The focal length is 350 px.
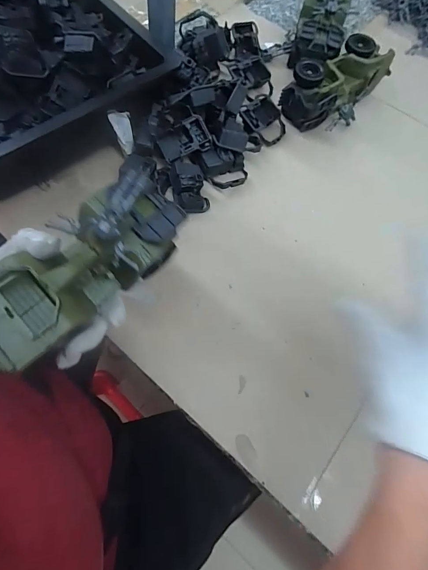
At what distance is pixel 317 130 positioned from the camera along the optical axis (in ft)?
1.76

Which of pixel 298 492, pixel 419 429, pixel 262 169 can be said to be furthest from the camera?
pixel 262 169

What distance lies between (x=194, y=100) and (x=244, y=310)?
0.944 ft

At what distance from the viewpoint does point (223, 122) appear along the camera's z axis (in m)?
0.46

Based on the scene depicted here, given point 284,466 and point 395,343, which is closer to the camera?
point 395,343

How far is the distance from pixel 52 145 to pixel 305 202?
1.121 ft

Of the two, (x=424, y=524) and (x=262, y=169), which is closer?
(x=424, y=524)

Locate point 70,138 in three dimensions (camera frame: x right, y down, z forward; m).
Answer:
(-0.182, -0.187, 0.410)

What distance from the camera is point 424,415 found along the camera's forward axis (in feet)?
0.74

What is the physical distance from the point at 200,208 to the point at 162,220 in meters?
0.18

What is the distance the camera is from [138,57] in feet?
1.49

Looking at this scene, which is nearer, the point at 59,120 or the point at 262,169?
the point at 59,120

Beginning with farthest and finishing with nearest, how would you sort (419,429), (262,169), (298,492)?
1. (262,169)
2. (298,492)
3. (419,429)

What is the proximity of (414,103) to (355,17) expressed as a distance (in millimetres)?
242

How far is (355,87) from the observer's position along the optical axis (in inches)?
20.69

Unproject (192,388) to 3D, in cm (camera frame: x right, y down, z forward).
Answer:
(-2.6, 11.0, 39.7)

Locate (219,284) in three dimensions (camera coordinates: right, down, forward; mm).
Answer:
(6, -3, 438)

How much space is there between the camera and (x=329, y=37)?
52.2 cm

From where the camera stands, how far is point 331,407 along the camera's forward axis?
386 mm

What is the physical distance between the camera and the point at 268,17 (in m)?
0.64

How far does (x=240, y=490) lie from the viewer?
1.518ft

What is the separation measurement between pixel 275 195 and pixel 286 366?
231 millimetres

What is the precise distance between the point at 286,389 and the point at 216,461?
0.490 feet
